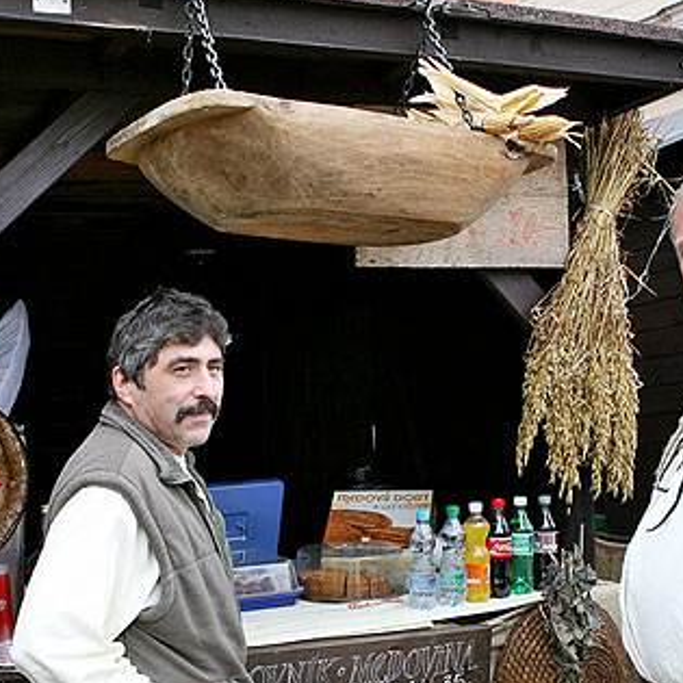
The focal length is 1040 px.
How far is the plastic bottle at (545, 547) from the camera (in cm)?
354.5
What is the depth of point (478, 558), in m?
3.459
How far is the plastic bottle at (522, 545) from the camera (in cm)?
360.0
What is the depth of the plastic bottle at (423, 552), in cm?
346.9
